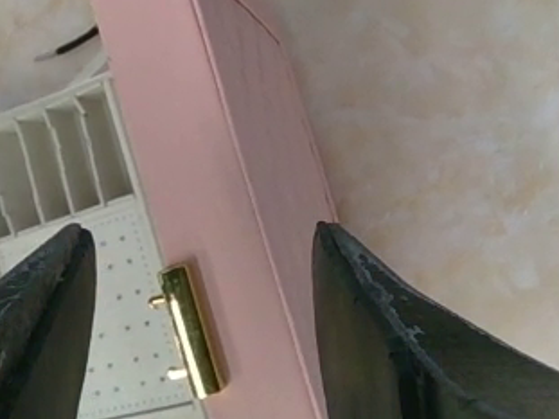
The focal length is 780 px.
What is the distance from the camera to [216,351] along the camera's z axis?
0.189 meters

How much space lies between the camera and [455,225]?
0.414 metres

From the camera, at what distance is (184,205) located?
191mm

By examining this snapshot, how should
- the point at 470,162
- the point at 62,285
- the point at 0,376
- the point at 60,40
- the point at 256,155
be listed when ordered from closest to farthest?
the point at 0,376, the point at 62,285, the point at 256,155, the point at 470,162, the point at 60,40

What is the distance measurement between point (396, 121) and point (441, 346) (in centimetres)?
33.6

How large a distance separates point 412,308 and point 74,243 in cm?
5.8

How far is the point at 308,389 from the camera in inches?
7.41

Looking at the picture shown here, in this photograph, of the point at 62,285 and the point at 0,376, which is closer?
the point at 0,376

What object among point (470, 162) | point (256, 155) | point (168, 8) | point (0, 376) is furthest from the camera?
point (470, 162)

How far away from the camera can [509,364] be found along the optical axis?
0.288ft

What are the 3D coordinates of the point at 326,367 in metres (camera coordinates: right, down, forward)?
(0.008, 0.026, 0.134)

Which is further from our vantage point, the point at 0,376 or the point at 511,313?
the point at 511,313

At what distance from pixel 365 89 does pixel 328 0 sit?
53mm

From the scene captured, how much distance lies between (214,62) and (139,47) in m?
0.020

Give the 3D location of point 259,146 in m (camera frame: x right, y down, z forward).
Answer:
(-0.006, -0.019, 0.226)

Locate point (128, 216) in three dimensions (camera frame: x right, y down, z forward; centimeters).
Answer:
(-7.9, 0.3, 40.1)

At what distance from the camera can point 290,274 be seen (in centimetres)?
20.9

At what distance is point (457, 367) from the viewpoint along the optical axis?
0.084 m

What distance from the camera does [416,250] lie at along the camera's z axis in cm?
42.3

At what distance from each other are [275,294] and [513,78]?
254 mm

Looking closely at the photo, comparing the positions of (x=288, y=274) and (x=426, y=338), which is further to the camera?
(x=288, y=274)

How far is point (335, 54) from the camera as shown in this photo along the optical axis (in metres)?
0.426

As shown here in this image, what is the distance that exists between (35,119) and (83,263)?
1.140 feet
